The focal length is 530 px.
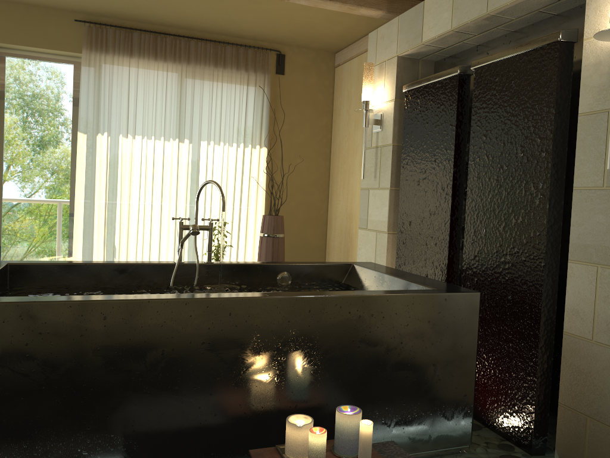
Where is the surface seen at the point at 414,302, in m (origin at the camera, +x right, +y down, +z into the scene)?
(0.47, 0.35, 2.27)

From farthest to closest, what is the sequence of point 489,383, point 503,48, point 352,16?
point 352,16 > point 503,48 > point 489,383

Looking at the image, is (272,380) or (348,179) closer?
(272,380)

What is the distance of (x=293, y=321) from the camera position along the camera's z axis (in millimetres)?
2074

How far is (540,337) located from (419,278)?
2.04ft

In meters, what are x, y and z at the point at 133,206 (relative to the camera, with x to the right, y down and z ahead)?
(-1.57, -0.14, 4.85)

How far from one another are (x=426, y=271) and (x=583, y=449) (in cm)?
134

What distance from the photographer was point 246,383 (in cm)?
202

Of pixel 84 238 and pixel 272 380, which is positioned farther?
pixel 84 238

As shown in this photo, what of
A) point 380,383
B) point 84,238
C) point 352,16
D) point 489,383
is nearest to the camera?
point 380,383

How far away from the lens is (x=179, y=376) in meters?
1.93

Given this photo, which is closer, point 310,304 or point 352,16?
point 310,304

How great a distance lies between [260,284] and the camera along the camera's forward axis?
300 cm

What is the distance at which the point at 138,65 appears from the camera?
479cm

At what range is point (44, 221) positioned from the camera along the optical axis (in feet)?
15.7

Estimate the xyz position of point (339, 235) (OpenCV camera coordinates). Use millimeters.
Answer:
(347, 142, 5264)

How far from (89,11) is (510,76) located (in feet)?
11.9

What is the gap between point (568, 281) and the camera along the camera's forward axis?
2251 millimetres

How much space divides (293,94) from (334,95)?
446mm

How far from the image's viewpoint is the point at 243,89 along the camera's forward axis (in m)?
5.13

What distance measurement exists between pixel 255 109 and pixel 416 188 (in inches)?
91.1

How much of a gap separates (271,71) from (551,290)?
3679 millimetres

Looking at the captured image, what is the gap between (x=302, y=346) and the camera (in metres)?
2.09
